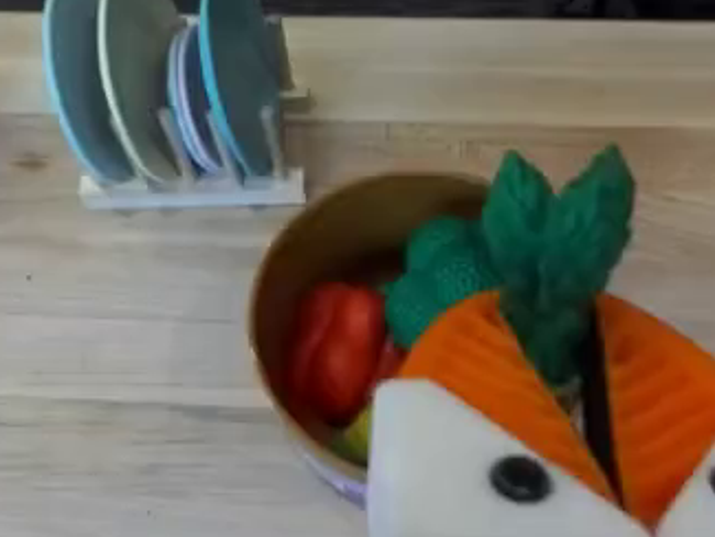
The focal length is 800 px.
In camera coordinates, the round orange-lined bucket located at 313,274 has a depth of 0.370 metres.
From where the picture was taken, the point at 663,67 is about 0.503 metres away.
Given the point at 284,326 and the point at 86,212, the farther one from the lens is the point at 86,212.
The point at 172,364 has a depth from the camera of 0.417 metres.
